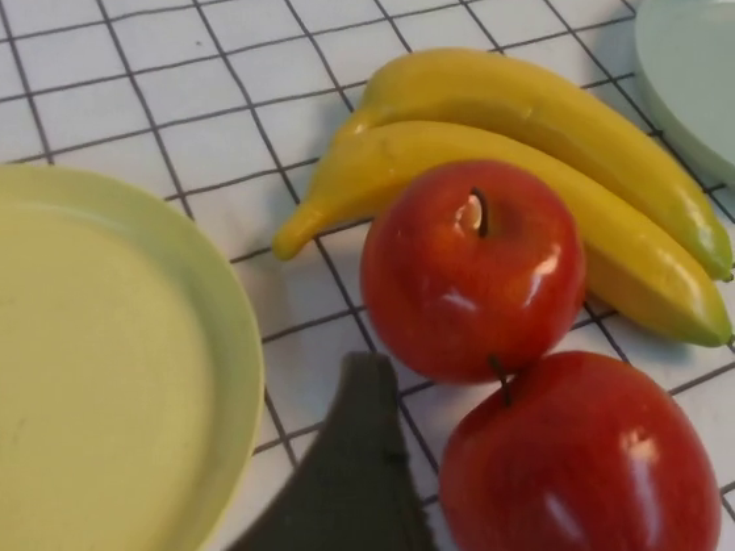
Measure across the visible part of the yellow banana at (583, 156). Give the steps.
True span ≈ 15.3 cm
Edge pixels: (370, 81), (708, 201)
Span in the image = sqrt((708 - 370)^2 + (201 - 81)^2) = 359 px
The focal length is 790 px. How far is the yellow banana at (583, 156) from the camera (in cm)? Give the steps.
Depth = focal length * true span / span in the image = 790 * 15.3 / 359 = 33.7 cm
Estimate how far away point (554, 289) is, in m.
0.26
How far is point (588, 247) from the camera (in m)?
0.32
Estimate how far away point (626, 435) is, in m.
0.22
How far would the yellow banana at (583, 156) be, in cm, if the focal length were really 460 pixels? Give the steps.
Depth = focal length * true span / span in the image = 460 * 15.3 / 359 = 19.6 cm
